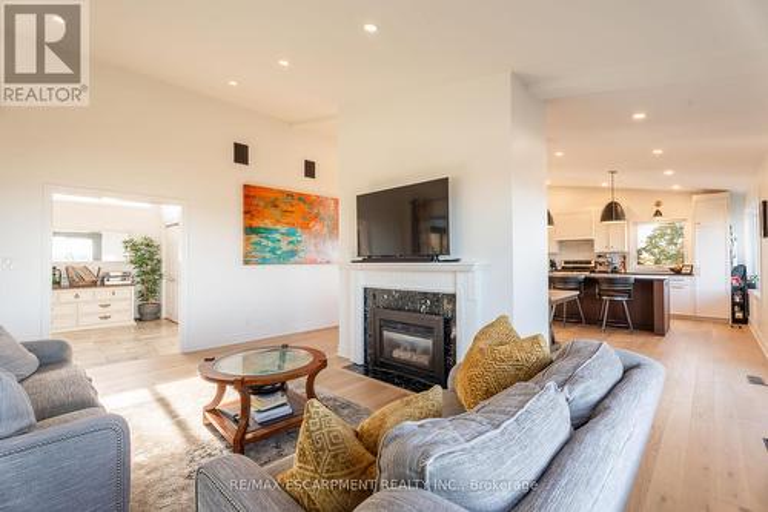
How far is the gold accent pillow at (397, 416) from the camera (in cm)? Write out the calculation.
Endpoints: (359, 441), (444, 390)
True size ≈ 28.6 cm
Apparent size = sqrt((444 - 359)^2 + (441 - 390)^2) = 99 px
Focal length ≈ 360 px
Depth = focal length * true size / apparent size = 360 * 28.6 / 99 = 104.0 cm
